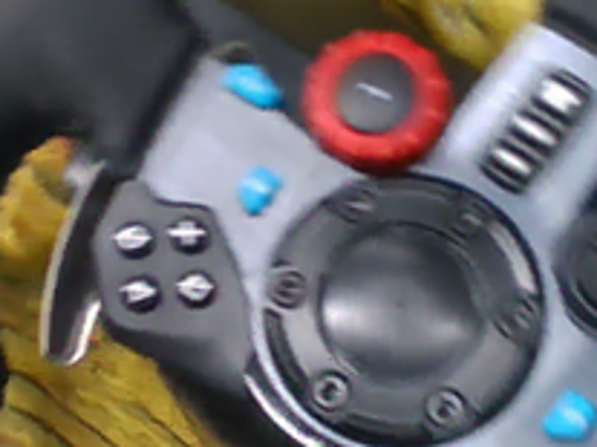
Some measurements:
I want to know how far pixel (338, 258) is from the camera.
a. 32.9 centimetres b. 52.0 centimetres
a. 32.9 centimetres
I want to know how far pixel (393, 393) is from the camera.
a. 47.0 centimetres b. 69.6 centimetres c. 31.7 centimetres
c. 31.7 centimetres
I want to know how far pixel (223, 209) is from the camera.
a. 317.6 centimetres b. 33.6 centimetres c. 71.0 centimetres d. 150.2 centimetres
b. 33.6 centimetres
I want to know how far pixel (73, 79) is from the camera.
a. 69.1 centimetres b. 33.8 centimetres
b. 33.8 centimetres
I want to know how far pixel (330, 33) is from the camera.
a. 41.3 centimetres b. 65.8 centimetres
a. 41.3 centimetres
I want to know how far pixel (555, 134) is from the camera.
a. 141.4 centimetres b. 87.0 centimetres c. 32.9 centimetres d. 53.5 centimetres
c. 32.9 centimetres
